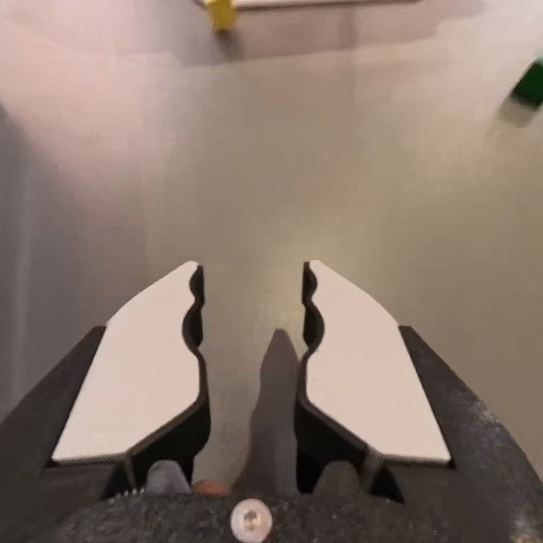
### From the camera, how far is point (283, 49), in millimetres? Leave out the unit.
279

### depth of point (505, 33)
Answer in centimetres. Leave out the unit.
31

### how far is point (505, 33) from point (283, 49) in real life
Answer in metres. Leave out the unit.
0.20

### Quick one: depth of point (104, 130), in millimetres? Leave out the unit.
223

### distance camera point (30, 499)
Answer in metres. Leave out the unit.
0.05

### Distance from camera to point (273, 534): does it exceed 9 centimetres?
No.

